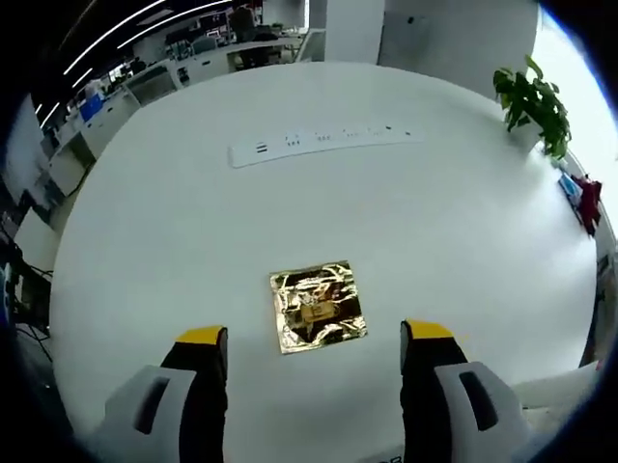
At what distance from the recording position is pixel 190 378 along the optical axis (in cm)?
5.3

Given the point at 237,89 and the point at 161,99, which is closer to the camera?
the point at 237,89

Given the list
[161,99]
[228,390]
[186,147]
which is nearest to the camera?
[228,390]

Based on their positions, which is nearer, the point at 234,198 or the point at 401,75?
the point at 234,198

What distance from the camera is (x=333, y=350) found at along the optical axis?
0.13m

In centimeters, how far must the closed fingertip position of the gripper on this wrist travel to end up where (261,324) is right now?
4.4

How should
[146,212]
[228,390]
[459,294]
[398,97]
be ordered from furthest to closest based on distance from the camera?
[398,97], [146,212], [459,294], [228,390]

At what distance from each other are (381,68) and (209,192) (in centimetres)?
79.7

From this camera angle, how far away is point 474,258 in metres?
0.17

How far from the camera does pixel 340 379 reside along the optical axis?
0.12 meters

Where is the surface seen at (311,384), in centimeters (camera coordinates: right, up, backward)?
(-0.2, -10.8, -11.5)

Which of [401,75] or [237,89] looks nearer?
[237,89]

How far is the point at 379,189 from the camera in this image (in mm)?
210

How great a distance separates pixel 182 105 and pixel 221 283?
0.52 m

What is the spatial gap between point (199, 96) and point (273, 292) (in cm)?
56.0

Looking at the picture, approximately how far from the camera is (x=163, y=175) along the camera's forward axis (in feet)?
0.75

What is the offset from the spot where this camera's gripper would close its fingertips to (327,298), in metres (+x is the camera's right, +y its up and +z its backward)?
(0.013, 0.000, -0.024)

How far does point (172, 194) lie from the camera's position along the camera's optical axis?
0.685 feet

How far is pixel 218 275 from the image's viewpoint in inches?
6.22

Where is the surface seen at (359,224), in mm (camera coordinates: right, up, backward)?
(42, 7, -186)

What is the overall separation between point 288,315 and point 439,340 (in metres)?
0.10

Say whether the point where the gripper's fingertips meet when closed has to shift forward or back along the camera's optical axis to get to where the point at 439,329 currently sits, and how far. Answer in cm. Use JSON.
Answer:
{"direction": "back", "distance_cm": 4.0}

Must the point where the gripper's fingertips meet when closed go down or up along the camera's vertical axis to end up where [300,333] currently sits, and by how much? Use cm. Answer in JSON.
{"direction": "down", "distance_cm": 2.3}

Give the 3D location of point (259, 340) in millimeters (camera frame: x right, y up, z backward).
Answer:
(-40, -80, -132)

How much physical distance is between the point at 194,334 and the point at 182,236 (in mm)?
128

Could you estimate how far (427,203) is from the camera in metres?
0.20

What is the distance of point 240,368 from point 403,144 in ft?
1.08
